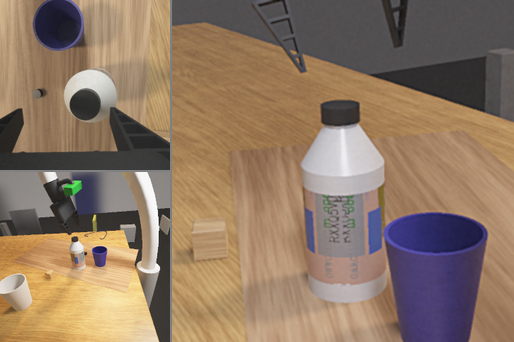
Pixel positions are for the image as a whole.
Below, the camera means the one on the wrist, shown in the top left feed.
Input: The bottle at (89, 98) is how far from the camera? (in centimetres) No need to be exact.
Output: Approximately 18 centimetres.
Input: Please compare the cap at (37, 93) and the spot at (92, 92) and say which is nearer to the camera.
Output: Should be the spot at (92, 92).
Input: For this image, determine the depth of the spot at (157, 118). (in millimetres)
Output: 323 millimetres or so.
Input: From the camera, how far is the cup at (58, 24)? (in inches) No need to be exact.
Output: The cup at (58, 24) sits about 12 inches away.
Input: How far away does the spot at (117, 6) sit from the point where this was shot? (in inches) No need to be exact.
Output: Around 12 inches.
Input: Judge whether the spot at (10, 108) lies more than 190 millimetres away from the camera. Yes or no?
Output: Yes
